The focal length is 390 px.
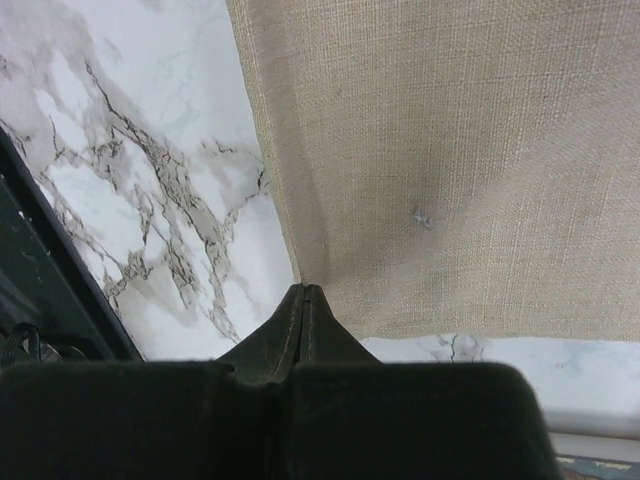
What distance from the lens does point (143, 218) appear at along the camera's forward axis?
187mm

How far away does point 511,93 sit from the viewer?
11.8 centimetres

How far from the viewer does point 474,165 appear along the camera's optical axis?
13.3 centimetres

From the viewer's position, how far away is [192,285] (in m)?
0.206

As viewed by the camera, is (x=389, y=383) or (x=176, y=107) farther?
(x=176, y=107)

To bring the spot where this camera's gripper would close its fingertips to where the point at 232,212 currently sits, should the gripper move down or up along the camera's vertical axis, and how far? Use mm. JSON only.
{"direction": "up", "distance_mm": 33}

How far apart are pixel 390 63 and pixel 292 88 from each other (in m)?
0.034

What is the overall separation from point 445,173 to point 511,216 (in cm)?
2.9

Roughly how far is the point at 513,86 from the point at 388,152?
43 mm

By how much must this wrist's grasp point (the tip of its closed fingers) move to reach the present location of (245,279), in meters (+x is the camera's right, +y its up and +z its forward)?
(-0.032, 0.001, 0.045)

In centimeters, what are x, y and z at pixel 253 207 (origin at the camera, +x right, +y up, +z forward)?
(-2.9, 1.5, 16.7)

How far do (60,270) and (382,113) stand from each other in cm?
20.7

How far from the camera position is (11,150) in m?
0.183

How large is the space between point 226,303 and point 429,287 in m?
0.105

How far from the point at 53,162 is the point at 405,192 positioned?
16.0cm

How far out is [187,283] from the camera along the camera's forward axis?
20.6cm

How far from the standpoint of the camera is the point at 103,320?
0.246 metres

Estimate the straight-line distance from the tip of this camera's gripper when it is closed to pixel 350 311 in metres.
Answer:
0.038

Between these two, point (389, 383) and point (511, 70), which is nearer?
point (389, 383)

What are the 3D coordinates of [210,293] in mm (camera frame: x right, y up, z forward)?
(-59, -27, 206)

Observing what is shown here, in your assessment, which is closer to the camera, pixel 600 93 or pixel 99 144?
pixel 600 93

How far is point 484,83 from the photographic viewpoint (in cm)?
11.8

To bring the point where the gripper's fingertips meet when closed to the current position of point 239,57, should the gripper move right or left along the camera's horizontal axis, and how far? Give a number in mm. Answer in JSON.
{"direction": "left", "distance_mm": 22}

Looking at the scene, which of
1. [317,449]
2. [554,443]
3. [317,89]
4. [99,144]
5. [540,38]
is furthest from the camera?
[554,443]

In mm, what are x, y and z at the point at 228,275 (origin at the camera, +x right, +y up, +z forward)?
(-47, -17, 195)

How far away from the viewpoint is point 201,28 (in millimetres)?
130

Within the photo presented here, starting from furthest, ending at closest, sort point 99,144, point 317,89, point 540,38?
point 99,144 > point 317,89 > point 540,38
